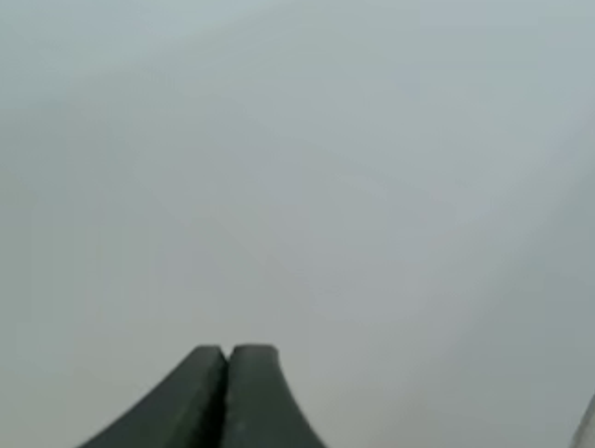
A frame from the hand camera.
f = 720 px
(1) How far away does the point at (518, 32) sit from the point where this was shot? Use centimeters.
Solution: 42.6 centimeters
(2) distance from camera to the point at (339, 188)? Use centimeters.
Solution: 44.5 centimeters
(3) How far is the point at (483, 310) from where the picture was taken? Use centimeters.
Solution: 50.4 centimeters
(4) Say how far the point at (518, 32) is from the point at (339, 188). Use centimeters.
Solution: 14.5 centimeters
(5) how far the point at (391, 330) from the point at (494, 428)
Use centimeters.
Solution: 13.1 centimeters
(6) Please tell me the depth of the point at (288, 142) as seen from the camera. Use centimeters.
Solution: 42.5 centimeters
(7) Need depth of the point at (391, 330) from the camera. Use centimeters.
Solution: 49.6 centimeters
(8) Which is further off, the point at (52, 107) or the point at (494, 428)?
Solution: the point at (494, 428)
